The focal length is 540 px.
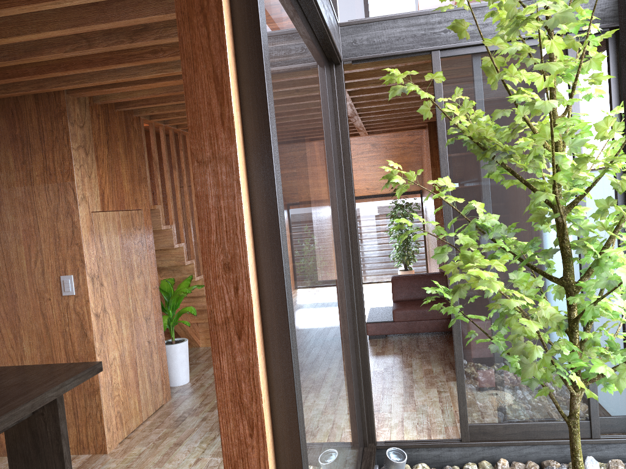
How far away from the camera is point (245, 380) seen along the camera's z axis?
1132mm

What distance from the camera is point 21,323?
3.50m

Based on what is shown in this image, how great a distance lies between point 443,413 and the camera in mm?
3645

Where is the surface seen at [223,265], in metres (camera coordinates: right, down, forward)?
(-0.20, 0.06, 1.12)

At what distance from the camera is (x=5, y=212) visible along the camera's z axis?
3.46 meters

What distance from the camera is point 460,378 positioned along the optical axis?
3.15m

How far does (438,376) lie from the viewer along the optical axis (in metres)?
4.39

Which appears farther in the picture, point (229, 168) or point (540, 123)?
point (540, 123)

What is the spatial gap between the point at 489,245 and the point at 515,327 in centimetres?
42

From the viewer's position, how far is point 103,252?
11.9 ft

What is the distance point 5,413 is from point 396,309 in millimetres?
4020

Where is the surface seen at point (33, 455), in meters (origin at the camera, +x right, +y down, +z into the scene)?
(-1.56, 1.18, 2.93)

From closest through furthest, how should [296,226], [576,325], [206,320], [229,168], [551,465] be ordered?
[229,168] → [296,226] → [576,325] → [551,465] → [206,320]

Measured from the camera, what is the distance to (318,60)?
8.58ft

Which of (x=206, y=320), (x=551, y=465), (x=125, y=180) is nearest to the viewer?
(x=551, y=465)

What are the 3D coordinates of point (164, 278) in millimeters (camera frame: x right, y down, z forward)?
(-1519, 391, 5218)

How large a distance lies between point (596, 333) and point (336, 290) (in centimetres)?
110

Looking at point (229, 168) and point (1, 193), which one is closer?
point (229, 168)

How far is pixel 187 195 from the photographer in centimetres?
525

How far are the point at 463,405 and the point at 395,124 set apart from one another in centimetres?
374

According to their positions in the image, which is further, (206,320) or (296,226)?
(206,320)

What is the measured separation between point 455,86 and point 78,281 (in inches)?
102

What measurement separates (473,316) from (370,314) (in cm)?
387
